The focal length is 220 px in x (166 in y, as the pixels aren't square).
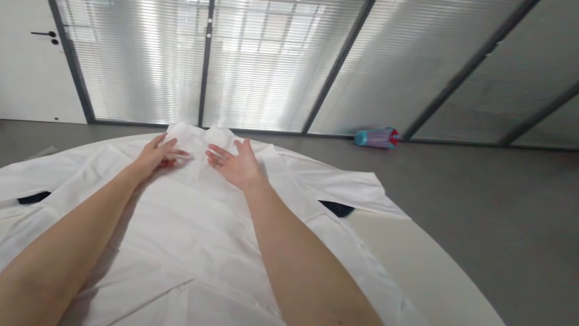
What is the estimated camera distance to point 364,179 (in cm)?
57.5

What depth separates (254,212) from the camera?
0.38m

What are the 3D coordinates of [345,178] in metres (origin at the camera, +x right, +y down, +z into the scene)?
(0.109, 0.041, 0.555)

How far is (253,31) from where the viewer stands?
5.93m

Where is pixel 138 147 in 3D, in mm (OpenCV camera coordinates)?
(-343, -43, 440)

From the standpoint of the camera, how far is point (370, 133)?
257.8cm

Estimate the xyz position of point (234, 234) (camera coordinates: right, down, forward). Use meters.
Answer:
(-0.081, 0.143, 0.341)

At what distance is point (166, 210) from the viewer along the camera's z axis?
0.33 metres

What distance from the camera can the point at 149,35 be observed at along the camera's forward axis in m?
2.73

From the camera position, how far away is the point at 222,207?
37.9 centimetres

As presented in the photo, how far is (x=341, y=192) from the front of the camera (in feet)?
1.68

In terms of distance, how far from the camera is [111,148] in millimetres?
410

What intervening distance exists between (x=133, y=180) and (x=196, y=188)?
0.383ft
